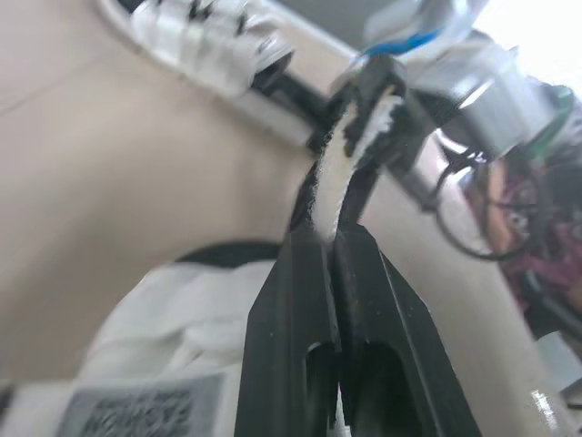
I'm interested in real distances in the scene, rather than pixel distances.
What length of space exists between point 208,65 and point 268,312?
0.283 m

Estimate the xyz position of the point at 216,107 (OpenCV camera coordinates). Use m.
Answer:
(-0.061, -0.089, 0.291)

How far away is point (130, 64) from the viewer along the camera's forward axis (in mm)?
274

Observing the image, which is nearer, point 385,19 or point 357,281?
point 357,281

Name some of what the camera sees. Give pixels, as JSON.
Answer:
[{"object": "white strap", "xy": [333, 175]}]

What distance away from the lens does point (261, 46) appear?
293 mm

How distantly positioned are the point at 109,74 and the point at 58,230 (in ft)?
0.482

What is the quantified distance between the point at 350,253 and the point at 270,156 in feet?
0.708

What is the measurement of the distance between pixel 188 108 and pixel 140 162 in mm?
82

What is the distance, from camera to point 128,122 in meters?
0.226

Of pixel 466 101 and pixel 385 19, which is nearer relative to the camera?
pixel 466 101

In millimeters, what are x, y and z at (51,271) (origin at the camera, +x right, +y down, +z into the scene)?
(-97, 22, 142)

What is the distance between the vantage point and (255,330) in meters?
0.061

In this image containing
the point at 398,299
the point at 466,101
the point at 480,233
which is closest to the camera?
the point at 398,299

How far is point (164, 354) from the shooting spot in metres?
0.110

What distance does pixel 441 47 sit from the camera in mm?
171

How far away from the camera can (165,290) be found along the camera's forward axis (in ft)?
0.440

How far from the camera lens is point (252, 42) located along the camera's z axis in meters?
0.283
